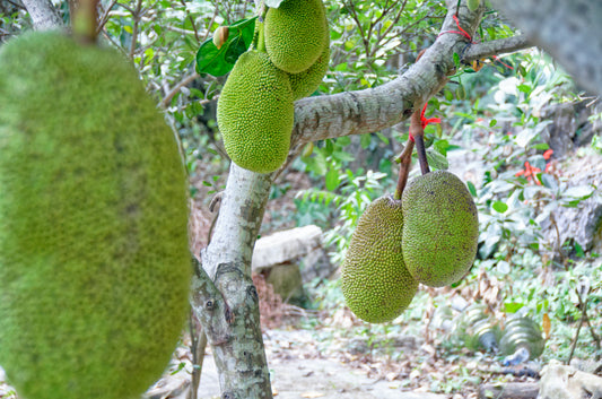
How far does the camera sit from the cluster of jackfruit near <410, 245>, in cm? The cluster of jackfruit near <410, 245> sits about 189.4 centimeters away.
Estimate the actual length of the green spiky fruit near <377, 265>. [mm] around 300 millimeters
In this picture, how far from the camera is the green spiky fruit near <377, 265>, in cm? It's 197.1 centimeters away.
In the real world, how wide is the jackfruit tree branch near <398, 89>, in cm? Around 8.3 centimeters, I'd say.
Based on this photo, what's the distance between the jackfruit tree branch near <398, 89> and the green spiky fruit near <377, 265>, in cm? Estimated: 41.6 centimeters.
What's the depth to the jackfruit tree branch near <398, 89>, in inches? Depth: 74.6 inches.
